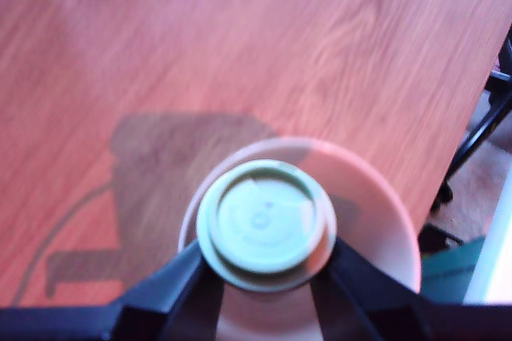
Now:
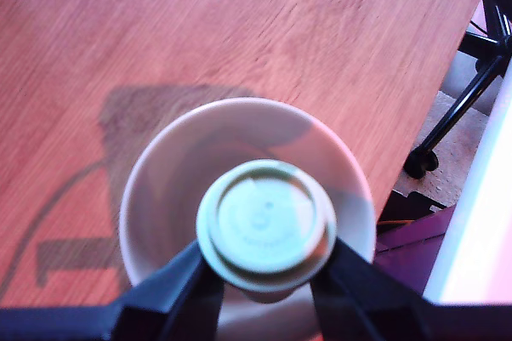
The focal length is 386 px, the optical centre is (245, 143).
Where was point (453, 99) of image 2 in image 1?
[467, 132]
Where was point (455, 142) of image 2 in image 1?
[469, 175]
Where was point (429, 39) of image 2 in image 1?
[455, 82]
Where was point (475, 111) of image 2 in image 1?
[489, 144]
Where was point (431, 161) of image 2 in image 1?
[446, 193]
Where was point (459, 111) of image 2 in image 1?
[474, 145]
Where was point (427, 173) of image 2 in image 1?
[441, 205]
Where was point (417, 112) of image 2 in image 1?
[444, 152]
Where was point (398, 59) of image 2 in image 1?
[425, 100]
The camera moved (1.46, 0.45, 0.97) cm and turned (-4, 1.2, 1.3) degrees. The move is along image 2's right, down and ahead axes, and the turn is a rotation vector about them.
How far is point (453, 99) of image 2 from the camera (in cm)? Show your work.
Same point in image 1: (467, 132)
Lens distortion: small
With the camera's turn undone = (467, 132) rotated by (4, -1.2, -1.3) degrees = (457, 100)
Shift in x = 457 - 453 = 4 px, too small to triangulate
Depth ≈ 111.6 cm
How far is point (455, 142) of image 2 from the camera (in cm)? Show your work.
Same point in image 1: (469, 175)
Lens distortion: small
With the camera's turn undone = (469, 175) rotated by (4, -1.2, -1.3) degrees = (458, 143)
Shift in x = 458 - 455 = 3 px, too small to triangulate
Depth ≈ 107.9 cm
